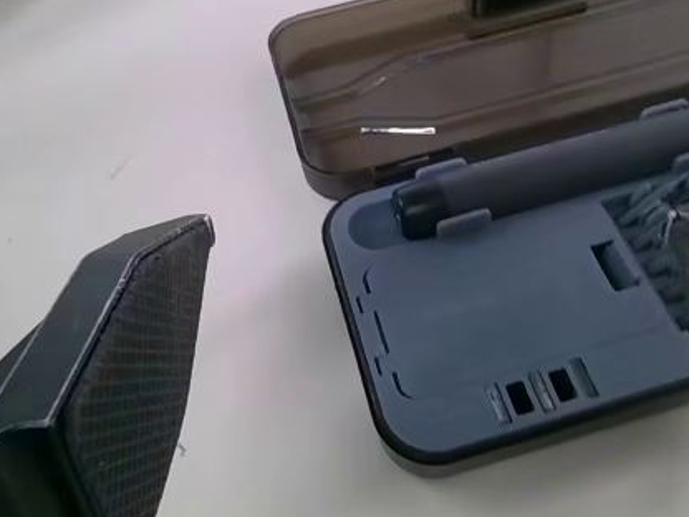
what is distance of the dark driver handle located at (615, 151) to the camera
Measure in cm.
18.7
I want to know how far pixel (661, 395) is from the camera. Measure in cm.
15.6
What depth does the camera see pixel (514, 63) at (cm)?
23.9
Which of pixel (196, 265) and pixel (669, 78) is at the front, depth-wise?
pixel (196, 265)
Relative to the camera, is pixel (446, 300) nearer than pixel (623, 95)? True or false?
true
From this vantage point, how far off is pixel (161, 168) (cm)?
23.2
